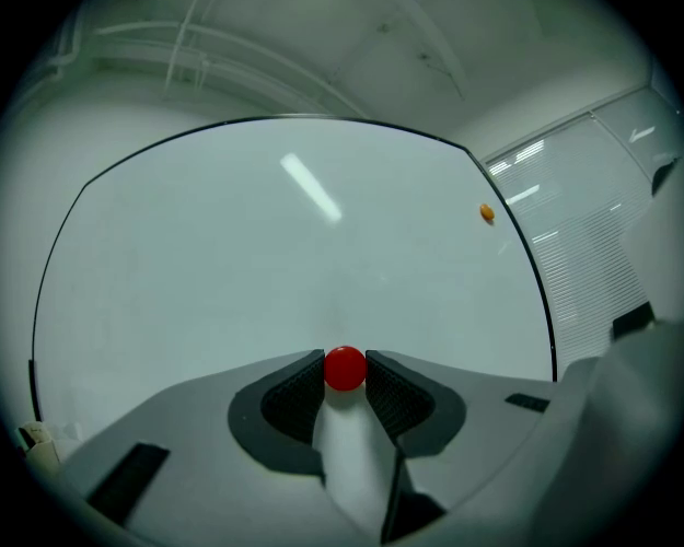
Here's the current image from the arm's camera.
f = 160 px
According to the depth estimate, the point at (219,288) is 12.4 centimeters from the camera.
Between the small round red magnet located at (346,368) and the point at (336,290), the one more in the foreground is the small round red magnet located at (346,368).
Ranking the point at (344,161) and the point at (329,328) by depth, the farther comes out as the point at (344,161).
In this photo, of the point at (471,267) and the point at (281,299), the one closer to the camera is the point at (281,299).
